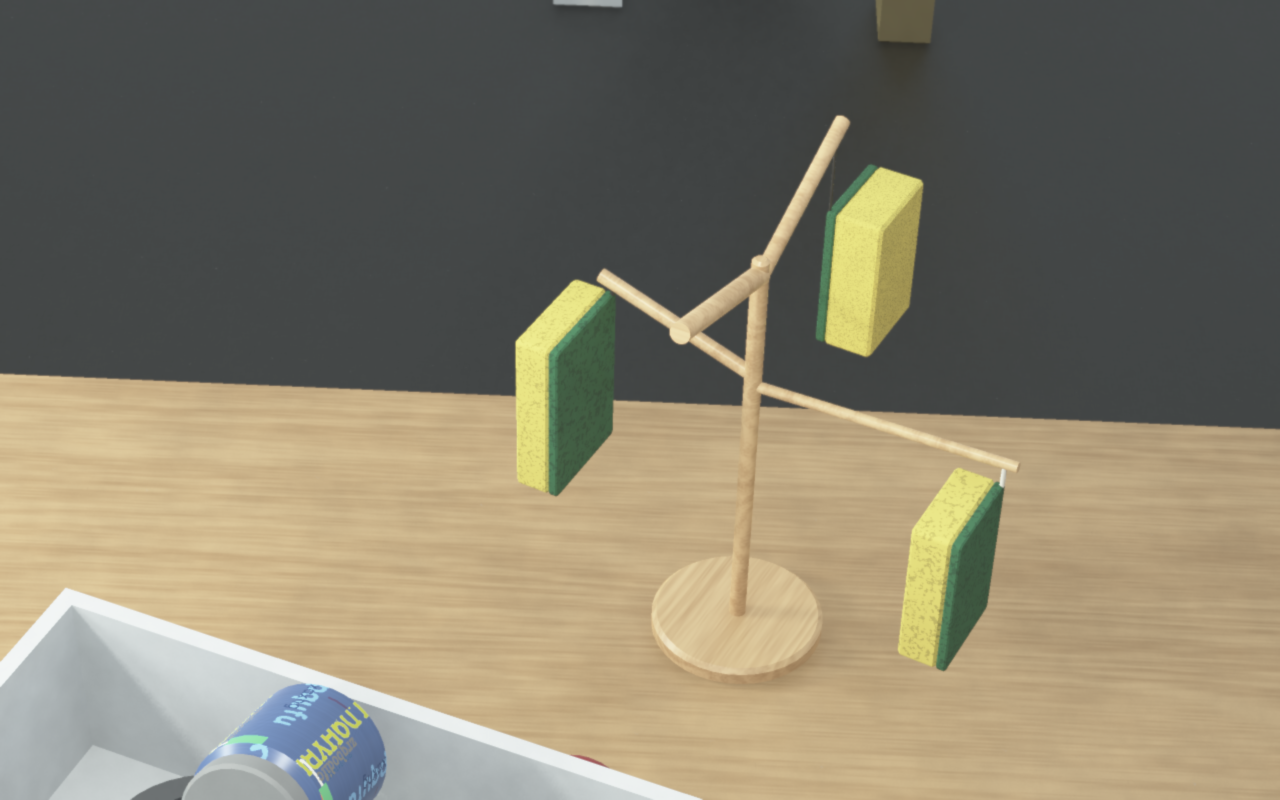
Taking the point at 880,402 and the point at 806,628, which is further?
the point at 880,402

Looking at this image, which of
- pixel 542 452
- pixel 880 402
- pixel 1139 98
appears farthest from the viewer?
pixel 1139 98

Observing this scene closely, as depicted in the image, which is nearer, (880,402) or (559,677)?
(559,677)

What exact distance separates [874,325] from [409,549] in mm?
351

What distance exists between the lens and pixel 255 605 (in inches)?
66.86

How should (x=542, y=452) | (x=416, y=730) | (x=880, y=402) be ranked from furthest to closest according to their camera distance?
(x=880, y=402) > (x=542, y=452) > (x=416, y=730)

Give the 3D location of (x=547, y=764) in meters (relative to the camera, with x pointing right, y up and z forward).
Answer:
(-0.050, -0.199, 1.435)

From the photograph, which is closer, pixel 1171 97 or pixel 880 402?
pixel 880 402

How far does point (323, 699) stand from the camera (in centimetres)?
142.4

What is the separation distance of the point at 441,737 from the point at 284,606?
10.77 inches

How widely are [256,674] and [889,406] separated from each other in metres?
1.91

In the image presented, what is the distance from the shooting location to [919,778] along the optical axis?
1596mm

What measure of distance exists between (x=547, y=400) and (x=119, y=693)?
0.31m

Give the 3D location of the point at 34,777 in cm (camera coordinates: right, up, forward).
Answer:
(-35.4, -22.0, 153.6)

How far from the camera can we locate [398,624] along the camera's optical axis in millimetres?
1688

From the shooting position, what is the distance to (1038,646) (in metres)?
1.69

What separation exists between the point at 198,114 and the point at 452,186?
41.2cm

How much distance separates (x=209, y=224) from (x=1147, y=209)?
1.30 meters

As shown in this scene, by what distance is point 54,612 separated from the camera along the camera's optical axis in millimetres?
1517

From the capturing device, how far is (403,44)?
396.0 centimetres

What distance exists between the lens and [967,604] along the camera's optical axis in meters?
1.53

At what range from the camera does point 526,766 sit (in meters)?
1.44

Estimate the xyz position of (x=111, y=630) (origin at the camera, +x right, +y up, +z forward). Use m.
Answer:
(-0.306, -0.133, 1.521)
